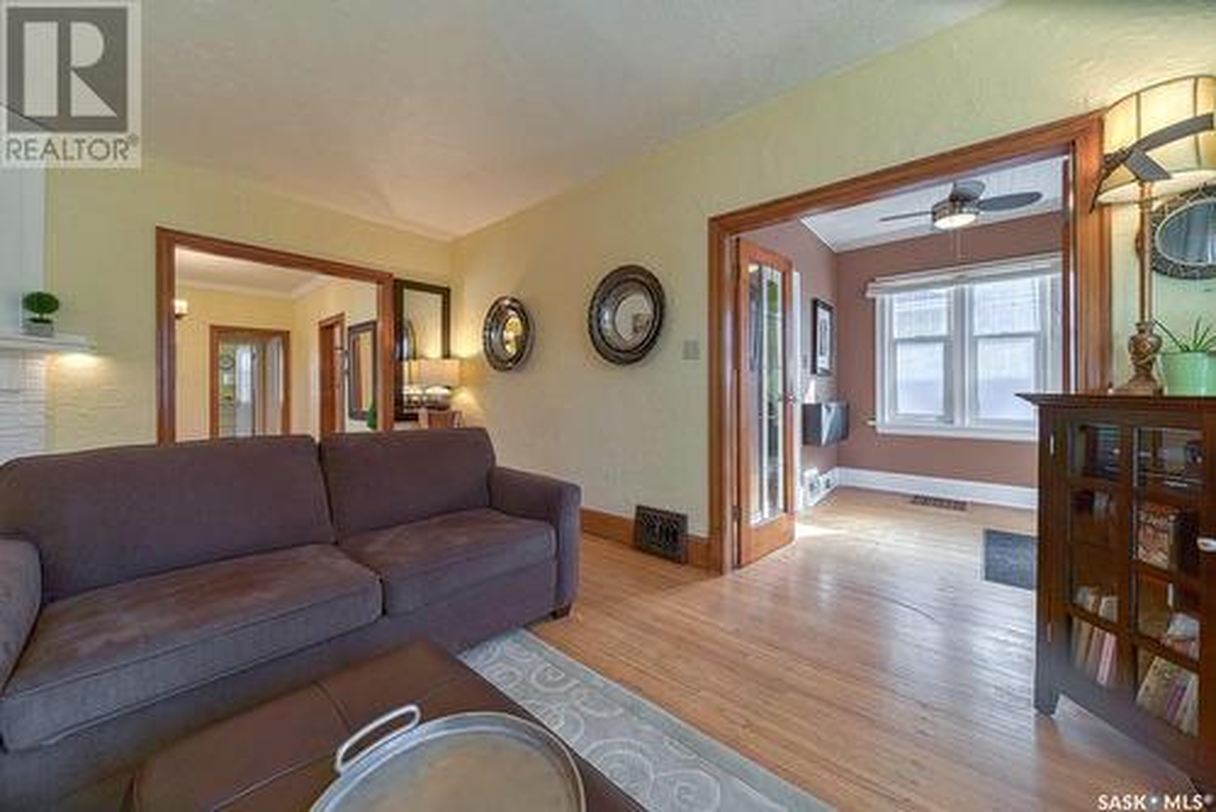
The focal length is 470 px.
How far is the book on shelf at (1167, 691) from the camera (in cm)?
122.7
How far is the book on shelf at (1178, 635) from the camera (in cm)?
119.6
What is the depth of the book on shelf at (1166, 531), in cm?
122.8
